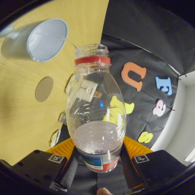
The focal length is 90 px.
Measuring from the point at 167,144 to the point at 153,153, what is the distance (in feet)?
7.877

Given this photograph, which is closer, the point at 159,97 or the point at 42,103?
the point at 42,103

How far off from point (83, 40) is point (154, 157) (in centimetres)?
54.4

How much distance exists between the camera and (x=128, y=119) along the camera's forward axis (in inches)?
36.23

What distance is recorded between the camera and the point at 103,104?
0.076 meters

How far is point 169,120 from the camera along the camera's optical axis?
3.776 feet

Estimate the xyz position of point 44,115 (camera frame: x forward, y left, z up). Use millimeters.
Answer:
(324, 229, -84)

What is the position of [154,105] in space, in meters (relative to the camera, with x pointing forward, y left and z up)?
(0.992, -0.742, -0.117)

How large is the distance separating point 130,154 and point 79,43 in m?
0.497

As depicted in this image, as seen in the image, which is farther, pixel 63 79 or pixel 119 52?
pixel 119 52

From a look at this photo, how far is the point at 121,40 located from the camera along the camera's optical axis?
2.803 feet

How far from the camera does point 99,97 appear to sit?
0.247ft

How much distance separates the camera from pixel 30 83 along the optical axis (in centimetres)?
19.7

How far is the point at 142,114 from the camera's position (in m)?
0.959

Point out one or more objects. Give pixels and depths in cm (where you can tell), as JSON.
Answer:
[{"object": "desk", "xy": [5, 102]}, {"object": "cup", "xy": [42, 40]}, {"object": "round coaster", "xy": [44, 88], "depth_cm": 27.8}, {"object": "bottle", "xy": [96, 113], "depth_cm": 7.5}]

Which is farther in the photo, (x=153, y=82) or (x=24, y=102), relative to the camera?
(x=153, y=82)

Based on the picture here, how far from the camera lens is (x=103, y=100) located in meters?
0.076

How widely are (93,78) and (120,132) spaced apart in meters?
0.066
